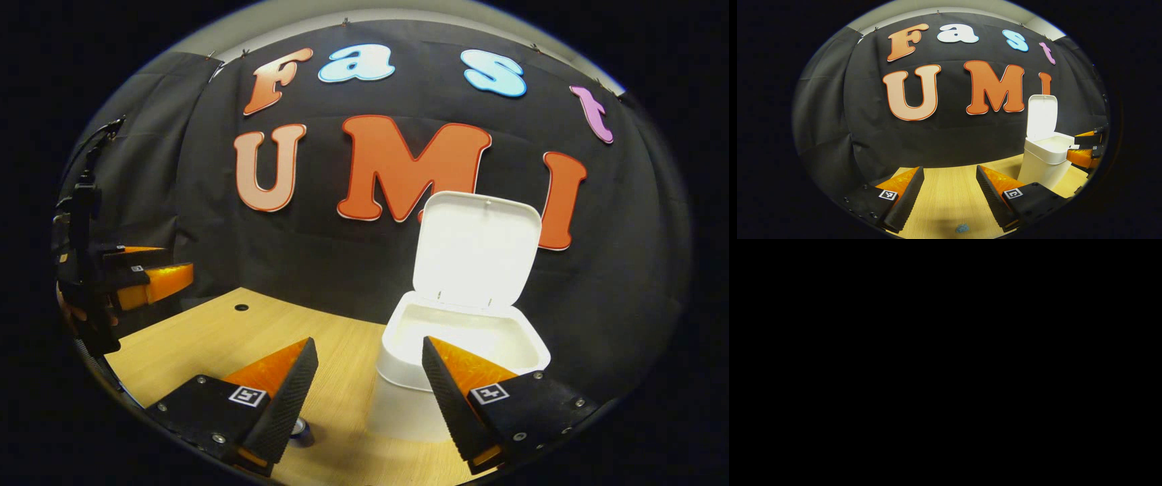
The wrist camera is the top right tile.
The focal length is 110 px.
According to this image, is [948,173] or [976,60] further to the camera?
[948,173]

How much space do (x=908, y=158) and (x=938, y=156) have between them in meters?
0.22

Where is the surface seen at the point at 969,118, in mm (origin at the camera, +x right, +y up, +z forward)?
(113, 21, 607)

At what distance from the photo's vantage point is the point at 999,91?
567mm

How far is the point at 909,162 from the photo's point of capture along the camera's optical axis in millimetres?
666

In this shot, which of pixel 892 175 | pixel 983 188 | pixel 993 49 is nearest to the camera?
pixel 983 188

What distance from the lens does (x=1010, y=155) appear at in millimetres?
670

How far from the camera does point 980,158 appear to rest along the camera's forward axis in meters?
0.67

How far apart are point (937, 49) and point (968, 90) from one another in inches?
13.61

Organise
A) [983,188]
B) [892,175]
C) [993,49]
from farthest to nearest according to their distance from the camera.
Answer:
[892,175] → [993,49] → [983,188]

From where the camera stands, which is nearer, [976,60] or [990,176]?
[990,176]

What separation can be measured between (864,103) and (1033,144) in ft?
2.94

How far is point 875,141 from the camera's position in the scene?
22.25 inches

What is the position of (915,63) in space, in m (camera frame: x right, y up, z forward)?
(-0.199, 0.390, 0.521)

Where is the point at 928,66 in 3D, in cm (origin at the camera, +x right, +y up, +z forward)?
(-12.1, 35.1, 52.5)

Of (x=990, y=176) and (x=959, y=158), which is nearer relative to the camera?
(x=990, y=176)

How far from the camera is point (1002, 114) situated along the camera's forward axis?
60.6 cm

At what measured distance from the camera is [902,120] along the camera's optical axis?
603 millimetres

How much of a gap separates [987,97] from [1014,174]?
564 millimetres

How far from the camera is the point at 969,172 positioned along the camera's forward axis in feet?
2.02

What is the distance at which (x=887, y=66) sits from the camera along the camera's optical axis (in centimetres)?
51.5

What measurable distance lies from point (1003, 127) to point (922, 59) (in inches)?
26.97

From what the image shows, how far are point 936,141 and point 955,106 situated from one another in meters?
0.27
